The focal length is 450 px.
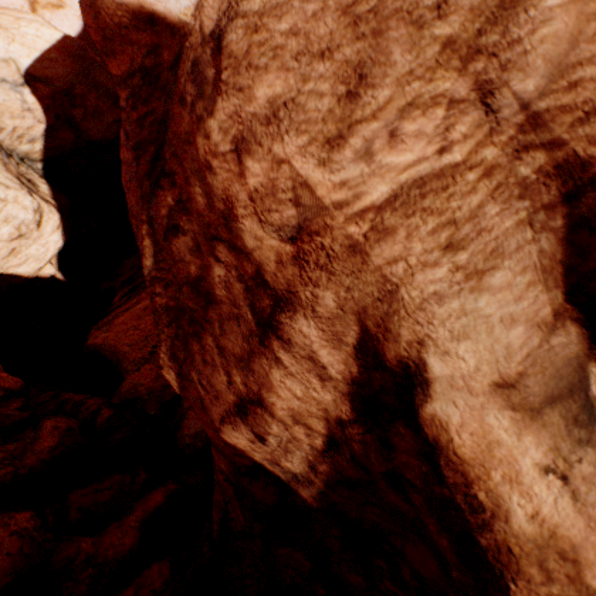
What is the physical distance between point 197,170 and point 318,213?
180 cm

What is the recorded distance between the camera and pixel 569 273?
3.94m

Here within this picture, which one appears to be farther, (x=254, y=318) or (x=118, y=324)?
(x=118, y=324)

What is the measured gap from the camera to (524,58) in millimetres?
3976

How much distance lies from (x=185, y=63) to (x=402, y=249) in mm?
3382

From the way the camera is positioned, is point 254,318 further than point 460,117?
Yes

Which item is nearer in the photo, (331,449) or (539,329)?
(539,329)

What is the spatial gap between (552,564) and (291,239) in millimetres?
3841

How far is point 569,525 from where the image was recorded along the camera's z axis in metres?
3.80

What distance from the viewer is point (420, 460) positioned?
4.45 m

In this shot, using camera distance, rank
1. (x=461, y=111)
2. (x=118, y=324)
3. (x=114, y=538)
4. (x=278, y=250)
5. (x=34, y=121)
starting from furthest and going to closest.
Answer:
(x=118, y=324) > (x=34, y=121) > (x=114, y=538) > (x=278, y=250) > (x=461, y=111)

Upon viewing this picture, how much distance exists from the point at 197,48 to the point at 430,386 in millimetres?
4395

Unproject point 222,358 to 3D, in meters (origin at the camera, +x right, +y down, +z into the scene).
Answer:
(-1.03, 0.85, 6.33)

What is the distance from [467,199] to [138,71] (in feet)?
16.8

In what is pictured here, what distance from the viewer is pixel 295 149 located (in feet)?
14.9

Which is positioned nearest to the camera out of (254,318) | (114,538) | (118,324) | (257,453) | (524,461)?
(524,461)

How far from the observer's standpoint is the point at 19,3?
15006 mm

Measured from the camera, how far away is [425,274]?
13.5 feet

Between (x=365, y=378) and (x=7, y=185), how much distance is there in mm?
11927

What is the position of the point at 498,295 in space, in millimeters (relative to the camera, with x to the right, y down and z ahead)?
(1830, -12, 4020)

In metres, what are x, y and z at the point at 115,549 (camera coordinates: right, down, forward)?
(-3.54, 4.94, 8.90)

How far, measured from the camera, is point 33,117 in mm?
13067

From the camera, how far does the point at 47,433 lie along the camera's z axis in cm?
979
